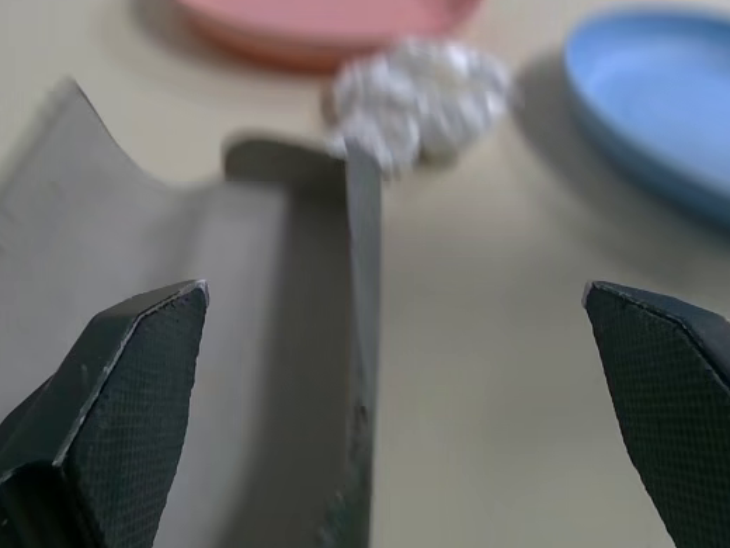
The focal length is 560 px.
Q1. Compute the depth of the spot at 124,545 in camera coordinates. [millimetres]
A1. Looks like 66 mm.

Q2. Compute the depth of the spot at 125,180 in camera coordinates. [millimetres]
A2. Looks like 208 mm.

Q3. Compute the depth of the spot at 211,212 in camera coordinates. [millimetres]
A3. Looks like 203 mm.

